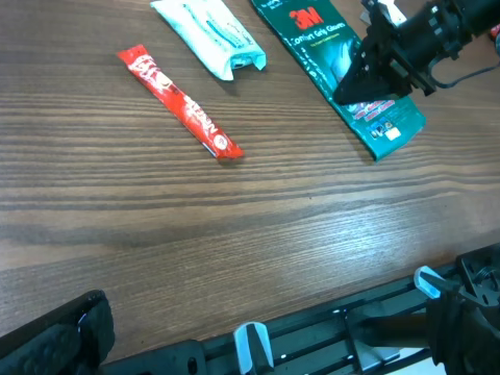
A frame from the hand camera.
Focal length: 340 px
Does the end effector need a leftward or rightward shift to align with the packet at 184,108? left
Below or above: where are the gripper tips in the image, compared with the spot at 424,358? above
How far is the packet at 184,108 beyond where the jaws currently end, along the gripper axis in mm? 260
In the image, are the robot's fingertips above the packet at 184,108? no
